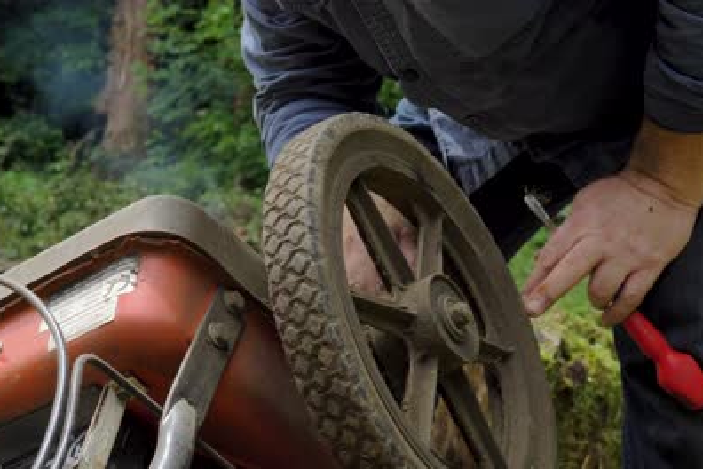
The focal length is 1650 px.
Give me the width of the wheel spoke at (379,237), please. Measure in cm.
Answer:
2.1 cm
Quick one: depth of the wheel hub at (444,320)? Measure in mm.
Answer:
1180 mm
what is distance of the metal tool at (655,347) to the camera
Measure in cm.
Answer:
129.9 cm
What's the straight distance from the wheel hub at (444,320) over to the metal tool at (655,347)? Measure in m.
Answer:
0.213 m
